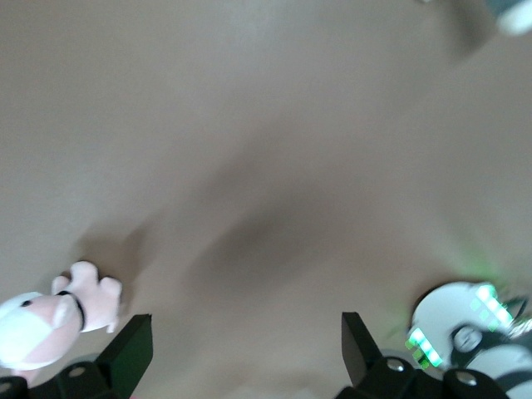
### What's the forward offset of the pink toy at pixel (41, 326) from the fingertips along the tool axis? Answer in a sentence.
The along-axis distance from the fingertips to the pink toy at pixel (41, 326) works out to 10.4 in.

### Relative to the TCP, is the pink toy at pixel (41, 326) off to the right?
No

